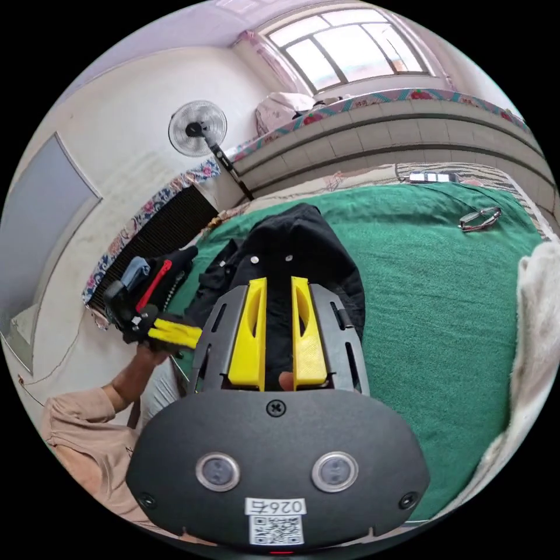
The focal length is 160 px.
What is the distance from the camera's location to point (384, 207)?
0.32 m

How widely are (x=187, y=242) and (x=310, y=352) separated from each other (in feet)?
4.47

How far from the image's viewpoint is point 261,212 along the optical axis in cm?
68.7

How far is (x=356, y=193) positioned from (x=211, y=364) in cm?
51.2

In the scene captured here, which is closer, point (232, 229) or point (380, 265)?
point (380, 265)

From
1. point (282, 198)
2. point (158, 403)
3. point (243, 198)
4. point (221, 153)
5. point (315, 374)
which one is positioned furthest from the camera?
point (243, 198)

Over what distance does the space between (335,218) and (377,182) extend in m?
0.23

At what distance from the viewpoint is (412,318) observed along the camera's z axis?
0.601 feet

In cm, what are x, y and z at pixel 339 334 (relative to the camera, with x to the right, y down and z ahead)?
(2.9, 2.5, 7.5)

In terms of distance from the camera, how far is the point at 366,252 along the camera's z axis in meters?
0.29

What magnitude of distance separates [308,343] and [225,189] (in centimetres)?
169.0

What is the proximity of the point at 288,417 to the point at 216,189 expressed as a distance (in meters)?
1.66

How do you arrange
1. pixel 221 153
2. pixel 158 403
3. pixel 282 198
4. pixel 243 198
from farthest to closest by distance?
pixel 243 198 → pixel 221 153 → pixel 282 198 → pixel 158 403

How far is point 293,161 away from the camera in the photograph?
1081 millimetres

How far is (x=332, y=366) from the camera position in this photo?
62 mm

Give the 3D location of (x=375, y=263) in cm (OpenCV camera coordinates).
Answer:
(17.0, -3.4, 26.3)

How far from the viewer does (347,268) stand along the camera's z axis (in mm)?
249

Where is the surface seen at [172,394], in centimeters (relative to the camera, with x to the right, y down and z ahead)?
(-33.6, 34.3, 36.8)

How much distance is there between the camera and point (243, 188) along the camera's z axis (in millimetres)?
1233

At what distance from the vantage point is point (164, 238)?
1.00m

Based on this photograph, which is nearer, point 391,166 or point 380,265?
point 380,265

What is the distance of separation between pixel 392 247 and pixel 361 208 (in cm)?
15.0
